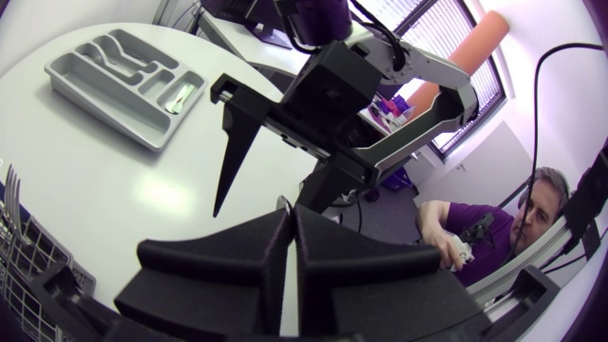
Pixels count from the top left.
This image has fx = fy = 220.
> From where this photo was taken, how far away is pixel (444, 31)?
1879 mm
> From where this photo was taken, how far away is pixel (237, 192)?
397 mm
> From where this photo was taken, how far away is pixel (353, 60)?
125 mm
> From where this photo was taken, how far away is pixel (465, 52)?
1522 mm
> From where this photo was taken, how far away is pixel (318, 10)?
154 mm
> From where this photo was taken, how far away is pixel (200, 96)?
507 mm
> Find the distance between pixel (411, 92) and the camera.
2205 mm
